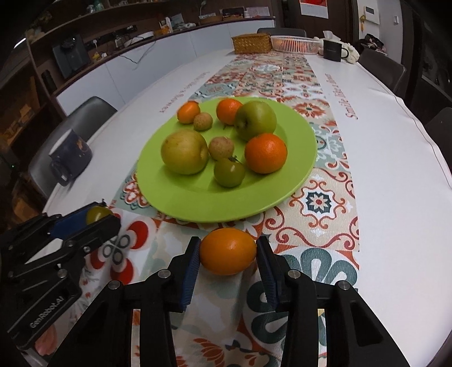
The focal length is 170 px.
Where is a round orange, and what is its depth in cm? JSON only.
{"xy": [226, 250], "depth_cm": 10.1}
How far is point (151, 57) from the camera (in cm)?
94.7
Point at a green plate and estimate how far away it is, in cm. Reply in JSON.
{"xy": [195, 198], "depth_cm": 16.1}
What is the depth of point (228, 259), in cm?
9.9
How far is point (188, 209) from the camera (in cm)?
15.0
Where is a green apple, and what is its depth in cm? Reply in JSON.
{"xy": [254, 119], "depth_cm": 17.1}
